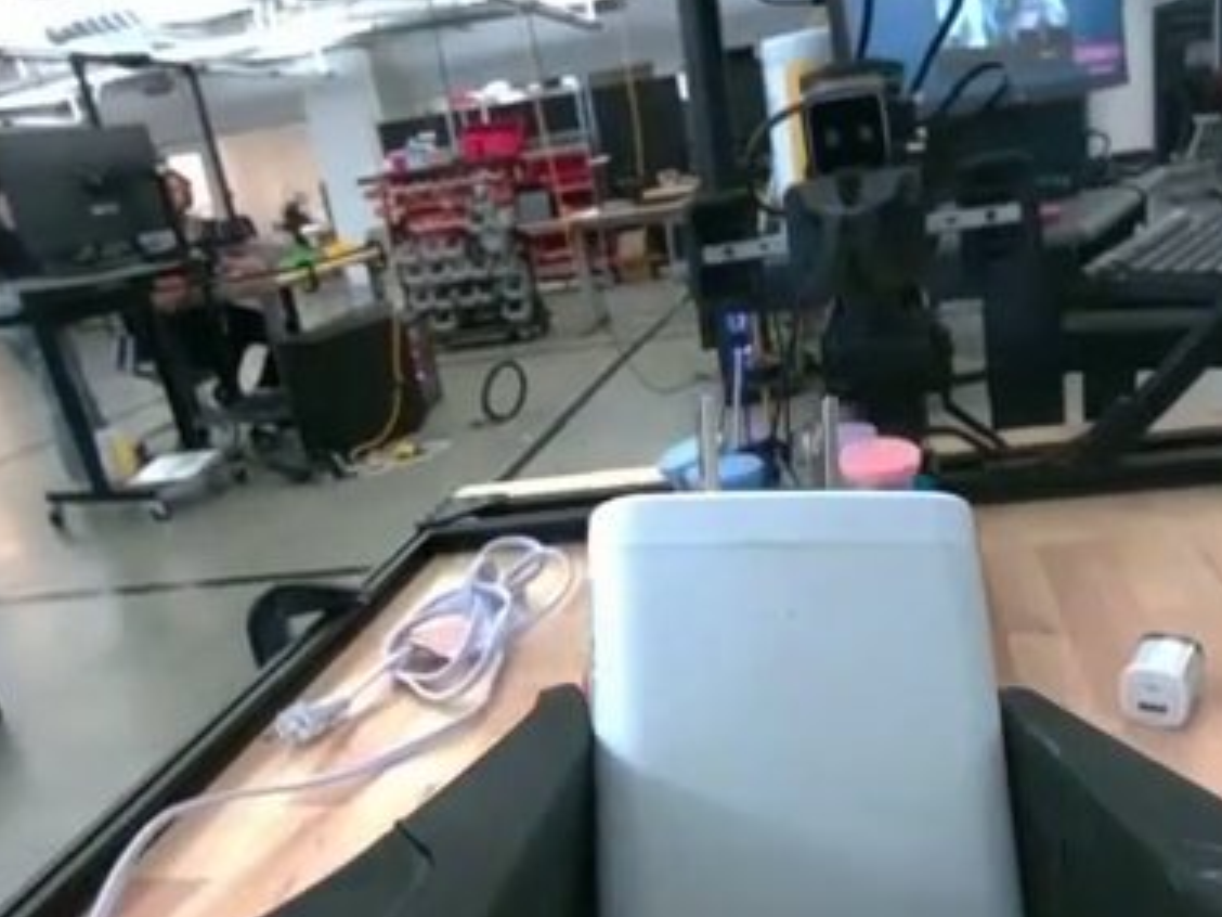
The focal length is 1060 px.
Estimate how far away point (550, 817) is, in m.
0.077
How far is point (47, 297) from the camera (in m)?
3.610
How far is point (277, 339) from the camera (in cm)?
406.6
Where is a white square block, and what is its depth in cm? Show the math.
Pixel: (801, 736)
Endpoints: (597, 745), (1003, 735)
Apparent span = √((1003 − 597)² + (745 − 735)²) = 406 px
Actual span ≈ 3.7 cm
Distance from the camera = focal length × actual span ÷ apparent span = 1060 × 3.7 ÷ 406 = 9.7 cm
